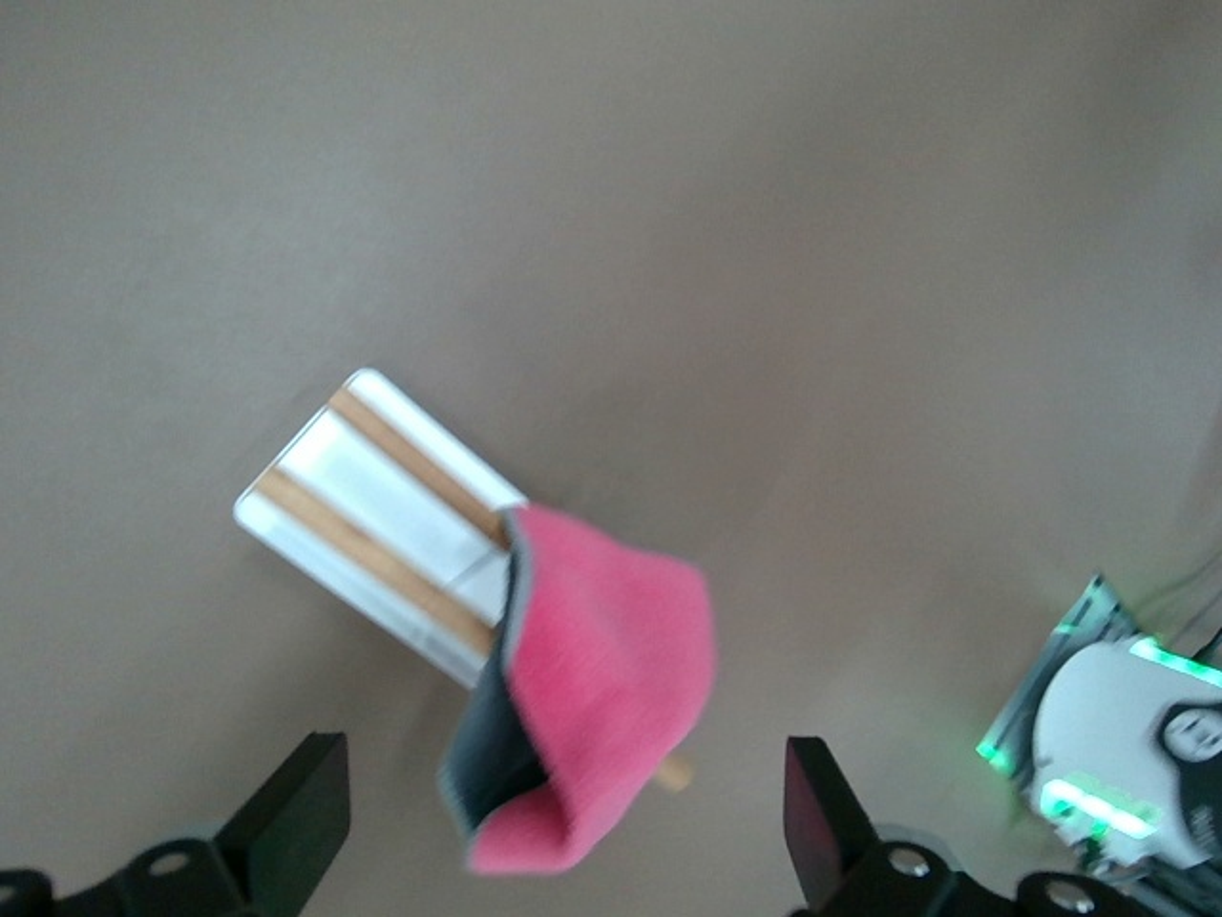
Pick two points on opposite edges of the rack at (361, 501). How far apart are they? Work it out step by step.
Actual size ~ 10.8 cm
Edges: (348, 602), (461, 441)
Apparent size = sqrt((461 - 348)**2 + (602 - 441)**2) = 197 px
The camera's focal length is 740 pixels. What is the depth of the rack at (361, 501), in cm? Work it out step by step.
Distance = focal length * actual size / apparent size = 740 * 10.8 / 197 = 40.6 cm
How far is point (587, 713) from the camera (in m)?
0.296
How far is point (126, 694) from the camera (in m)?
0.367
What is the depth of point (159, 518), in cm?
37.1
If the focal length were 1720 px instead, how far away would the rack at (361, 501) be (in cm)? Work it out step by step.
Distance = focal length * actual size / apparent size = 1720 * 10.8 / 197 = 94.3 cm
